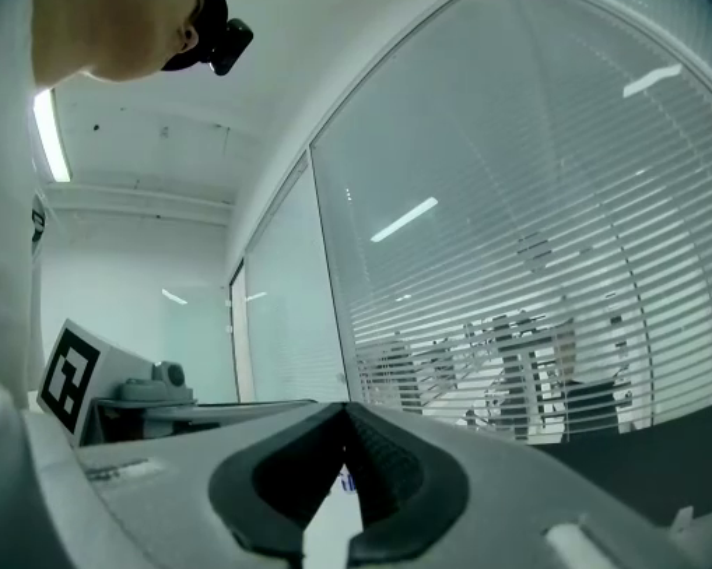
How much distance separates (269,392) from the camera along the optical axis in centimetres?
123.7

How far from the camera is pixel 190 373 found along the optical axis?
75.07 inches

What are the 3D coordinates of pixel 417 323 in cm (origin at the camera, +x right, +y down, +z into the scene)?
(15.8, 10.0, 52.6)

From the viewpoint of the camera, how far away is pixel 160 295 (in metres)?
1.995

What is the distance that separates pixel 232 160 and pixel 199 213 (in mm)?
1014

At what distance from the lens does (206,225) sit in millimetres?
2720

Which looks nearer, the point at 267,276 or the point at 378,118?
the point at 378,118

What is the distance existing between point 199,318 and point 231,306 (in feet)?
1.427

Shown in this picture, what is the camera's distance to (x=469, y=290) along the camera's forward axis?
0.431m

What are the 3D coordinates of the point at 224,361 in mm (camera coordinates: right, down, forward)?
(-1593, 931, 2193)

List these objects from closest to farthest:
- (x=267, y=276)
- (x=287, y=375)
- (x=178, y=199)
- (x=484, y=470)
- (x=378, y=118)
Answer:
(x=484, y=470)
(x=378, y=118)
(x=287, y=375)
(x=267, y=276)
(x=178, y=199)

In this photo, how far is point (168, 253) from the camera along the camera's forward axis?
2.231 m

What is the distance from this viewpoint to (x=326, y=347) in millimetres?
804

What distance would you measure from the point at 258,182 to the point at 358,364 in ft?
6.076

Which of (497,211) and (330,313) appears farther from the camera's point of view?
(330,313)

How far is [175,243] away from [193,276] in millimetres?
574

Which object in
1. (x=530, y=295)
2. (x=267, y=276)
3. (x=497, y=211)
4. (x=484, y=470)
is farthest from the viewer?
(x=267, y=276)

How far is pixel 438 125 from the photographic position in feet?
1.567

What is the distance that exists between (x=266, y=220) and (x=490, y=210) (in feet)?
4.832

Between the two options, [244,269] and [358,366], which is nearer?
[358,366]

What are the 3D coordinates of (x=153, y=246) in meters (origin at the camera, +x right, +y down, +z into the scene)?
(-2.705, -0.541, 2.113)

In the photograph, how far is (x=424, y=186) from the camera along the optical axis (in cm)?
52.0

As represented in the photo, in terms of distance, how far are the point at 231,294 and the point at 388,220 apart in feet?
8.460
